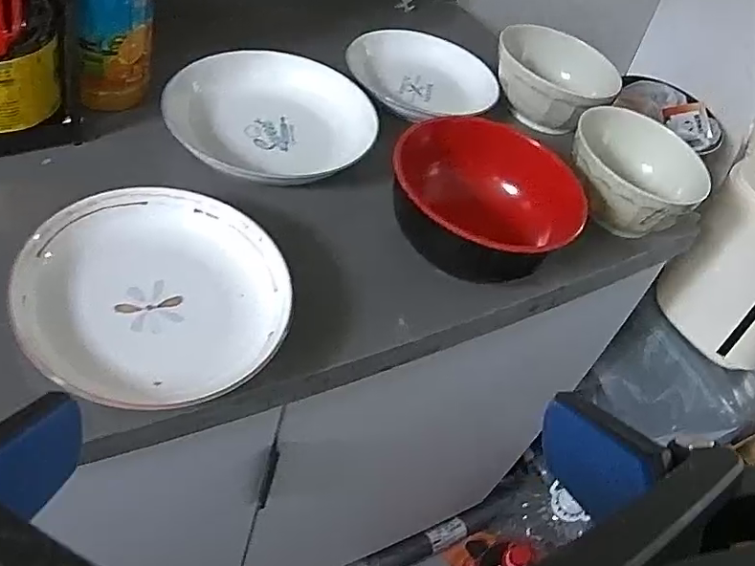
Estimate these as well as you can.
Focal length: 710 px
Would the gripper, opening to 40 cm, be wide enough for the white plate at (149, 296)? True or false?
True.
Which way does the cream bowl at (633, 158) have to go in the picture to reach the white plate at (149, 296)? Up or down?
down
Direction check: does moving the white plate at (149, 296) to the cream bowl at (633, 158) mean going left or right in the image?
right
In this image, would the cream bowl at (633, 158) be right or left of the red-rimmed black bowl at (484, 201)?
right
Quick one: in the image, is the red-rimmed black bowl at (484, 201) down or up from the white plate at (149, 296)?
up
